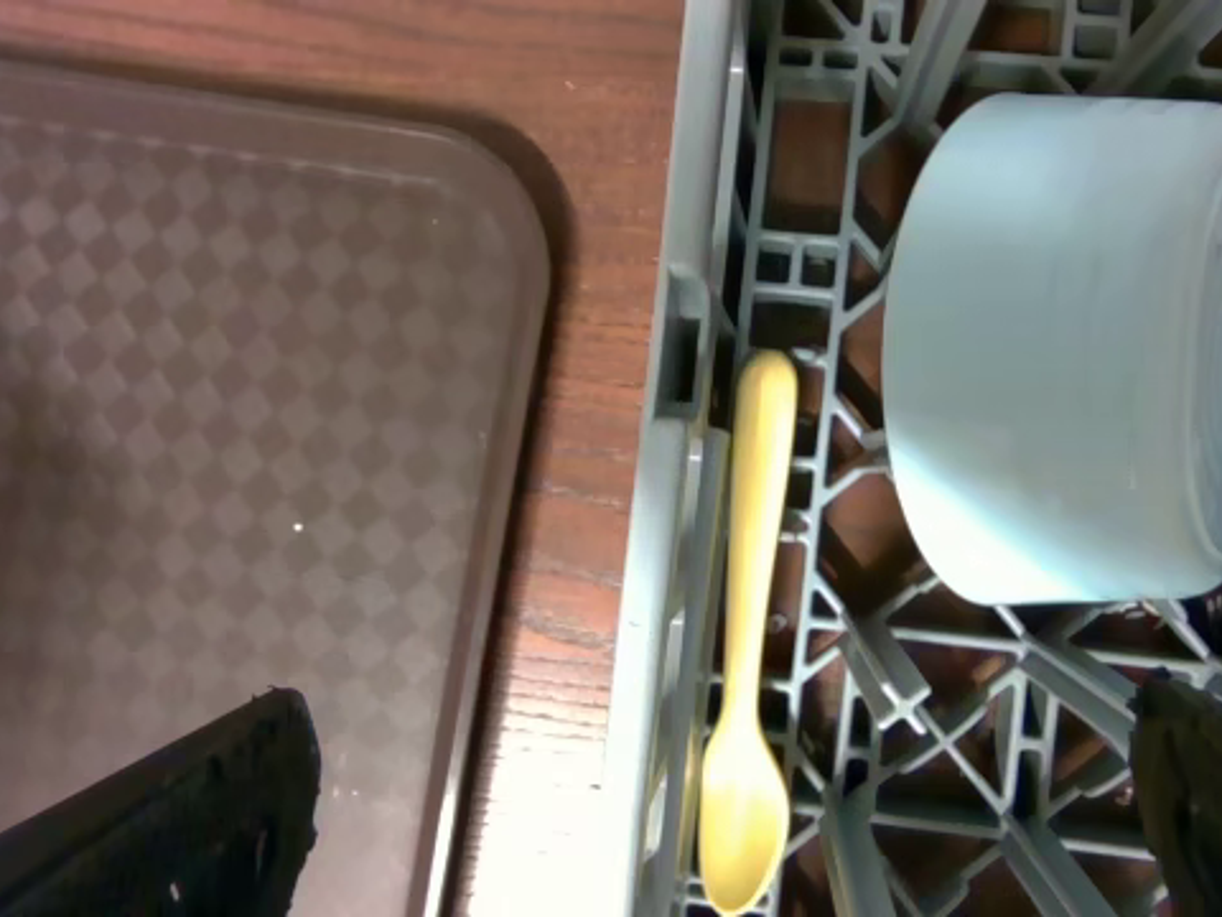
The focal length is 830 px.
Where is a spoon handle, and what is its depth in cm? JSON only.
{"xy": [770, 390], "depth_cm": 23.3}
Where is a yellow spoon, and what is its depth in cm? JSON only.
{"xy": [742, 798], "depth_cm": 23.7}
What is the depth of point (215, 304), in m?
0.275
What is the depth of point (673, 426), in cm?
16.5
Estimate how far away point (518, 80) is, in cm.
27.1
